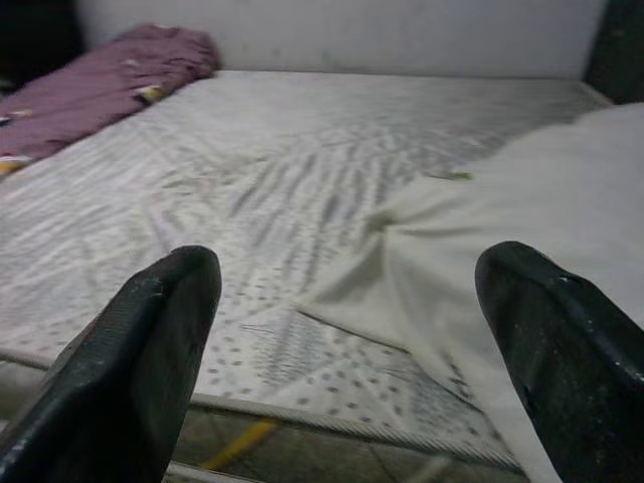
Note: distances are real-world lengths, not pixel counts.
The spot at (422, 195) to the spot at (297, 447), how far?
25.2 cm.
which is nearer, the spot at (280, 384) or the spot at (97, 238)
The spot at (280, 384).
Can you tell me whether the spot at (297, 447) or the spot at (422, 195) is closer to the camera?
The spot at (297, 447).
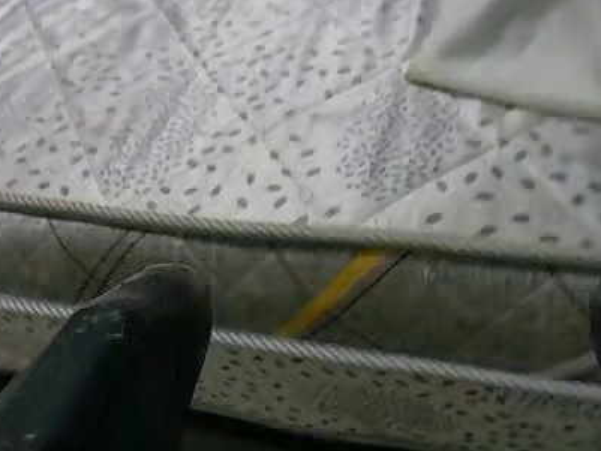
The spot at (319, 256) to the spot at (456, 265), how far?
6.7 cm.
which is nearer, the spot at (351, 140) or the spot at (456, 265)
The spot at (456, 265).
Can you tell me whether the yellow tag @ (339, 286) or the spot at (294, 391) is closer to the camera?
The yellow tag @ (339, 286).
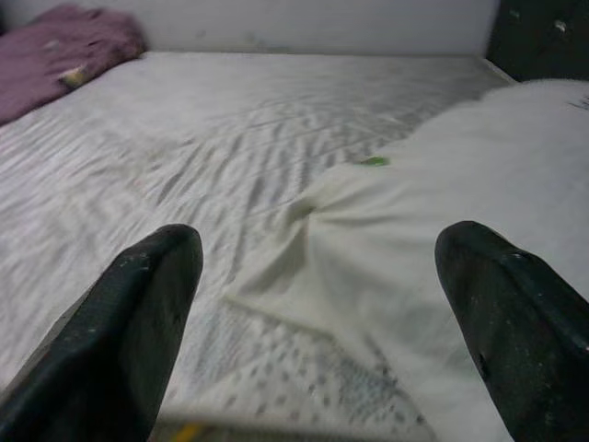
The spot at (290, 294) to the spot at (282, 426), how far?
12.4 cm.
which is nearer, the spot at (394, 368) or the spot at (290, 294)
The spot at (394, 368).
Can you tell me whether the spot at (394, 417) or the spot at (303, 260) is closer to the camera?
The spot at (394, 417).
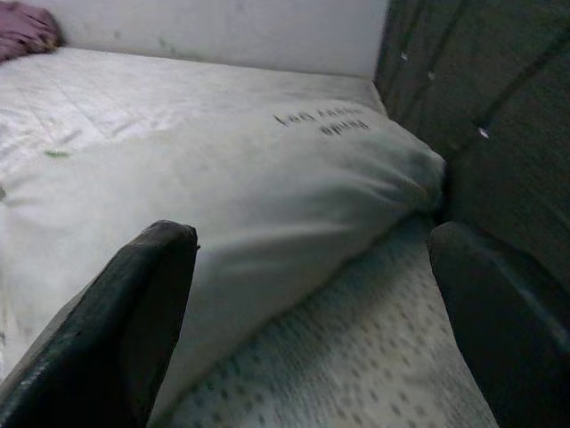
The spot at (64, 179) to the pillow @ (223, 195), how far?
15.9 cm.
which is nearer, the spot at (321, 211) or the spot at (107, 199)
The spot at (107, 199).
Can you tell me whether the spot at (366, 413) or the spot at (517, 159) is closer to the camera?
The spot at (366, 413).
